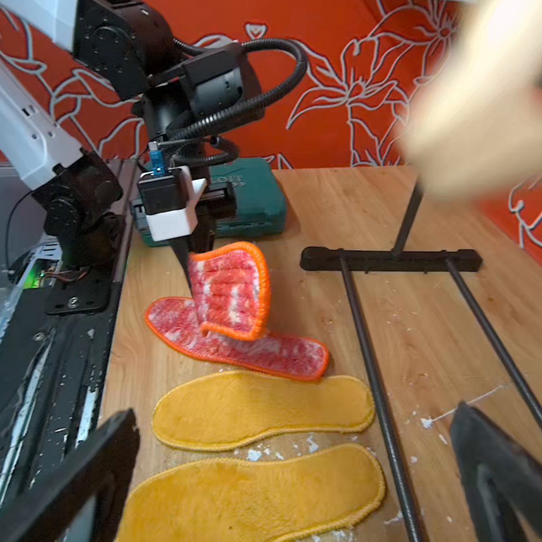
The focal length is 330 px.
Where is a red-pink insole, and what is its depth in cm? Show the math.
Location: (287, 356)
Edge pixels: (145, 312), (323, 372)
Size in the image = √((323 − 145)² + (372 − 312)²) = 188 px
Physical size ≈ 23.9 cm
Depth = focal length × physical size / size in the image = 330 × 23.9 / 188 = 42.0 cm
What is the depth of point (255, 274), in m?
0.211
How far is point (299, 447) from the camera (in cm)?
34.5
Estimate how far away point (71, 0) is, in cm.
28.5
